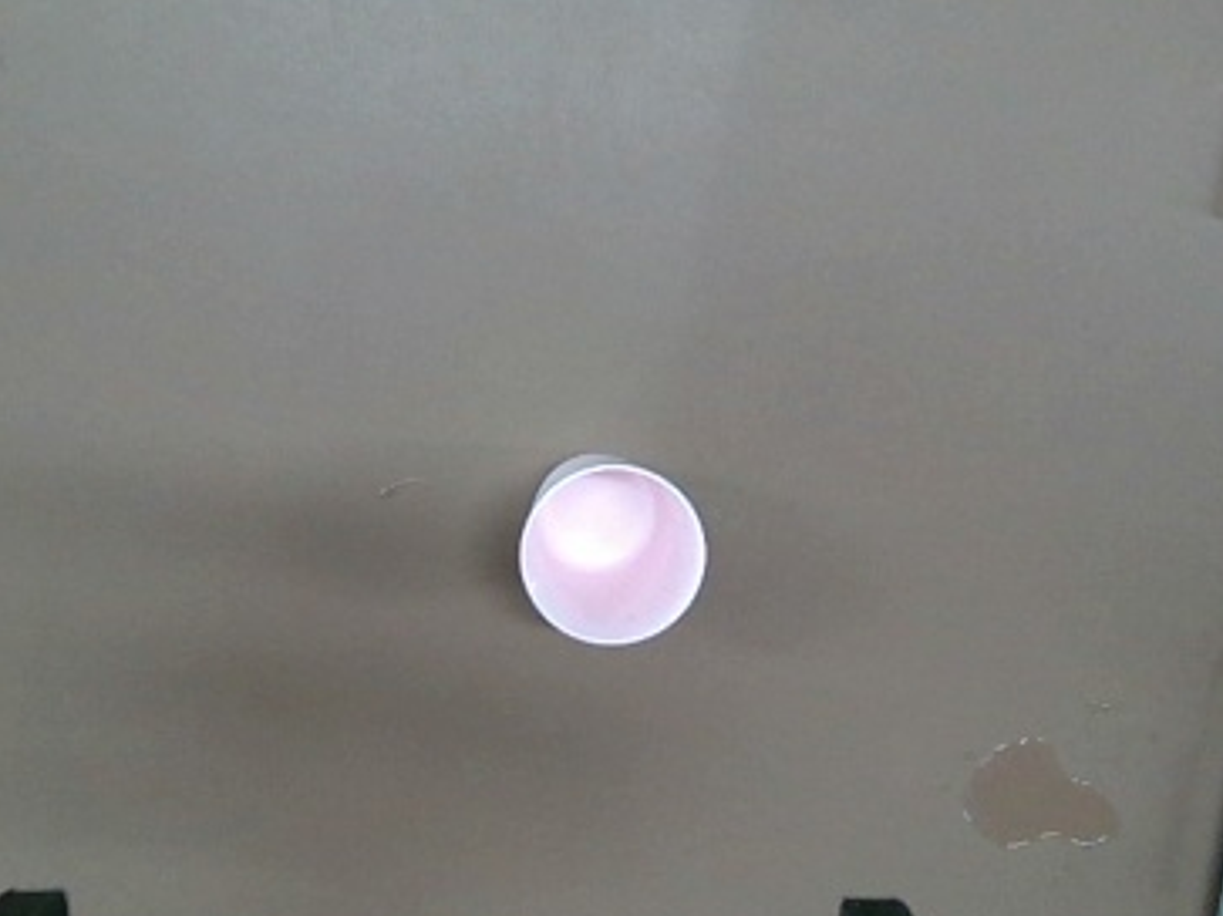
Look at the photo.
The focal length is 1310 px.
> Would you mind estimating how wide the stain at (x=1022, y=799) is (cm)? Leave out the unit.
5
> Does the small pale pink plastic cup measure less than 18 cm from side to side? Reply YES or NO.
YES
